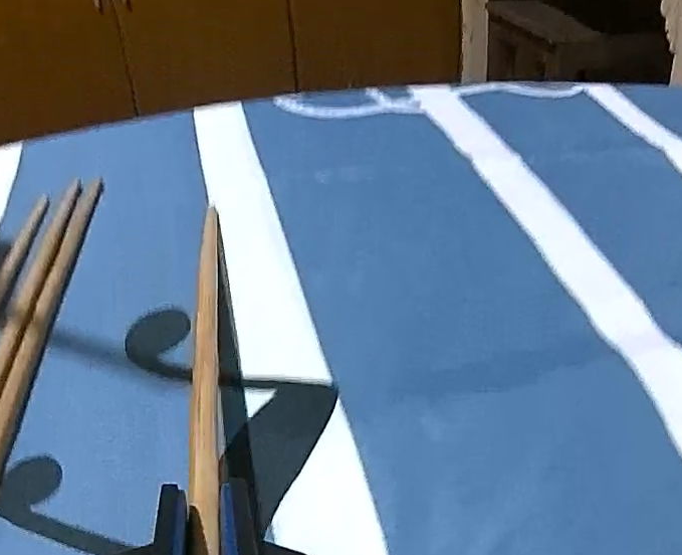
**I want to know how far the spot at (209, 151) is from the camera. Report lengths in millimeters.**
About 315 mm.

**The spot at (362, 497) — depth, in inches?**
Depth: 6.4 in.

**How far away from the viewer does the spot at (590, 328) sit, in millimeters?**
That's 218 mm.

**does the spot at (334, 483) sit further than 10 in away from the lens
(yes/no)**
no

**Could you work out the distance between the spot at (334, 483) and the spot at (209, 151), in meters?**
Roughly 0.204 m in a straight line.

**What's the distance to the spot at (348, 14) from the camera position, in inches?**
Close to 53.0 in.

